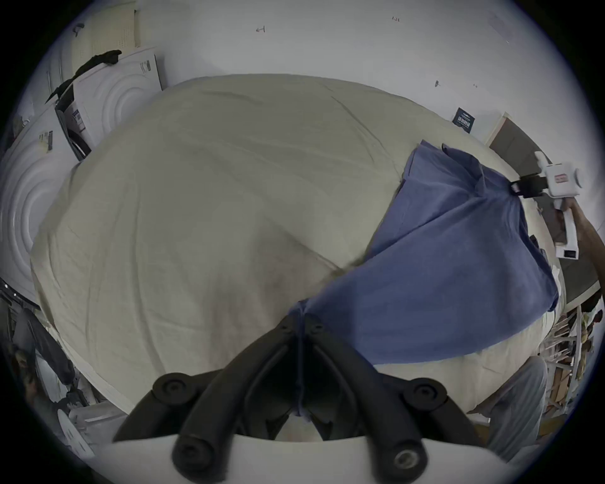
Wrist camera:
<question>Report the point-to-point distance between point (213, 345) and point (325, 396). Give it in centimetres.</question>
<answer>9.1 cm.</answer>
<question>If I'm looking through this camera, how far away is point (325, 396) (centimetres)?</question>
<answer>6.6 cm.</answer>
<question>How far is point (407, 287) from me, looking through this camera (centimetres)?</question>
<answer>13.9 cm.</answer>
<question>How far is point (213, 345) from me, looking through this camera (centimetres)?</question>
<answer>11.1 cm.</answer>
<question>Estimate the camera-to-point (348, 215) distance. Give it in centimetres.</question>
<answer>17.3 cm.</answer>
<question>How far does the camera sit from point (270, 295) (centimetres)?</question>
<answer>13.3 cm.</answer>
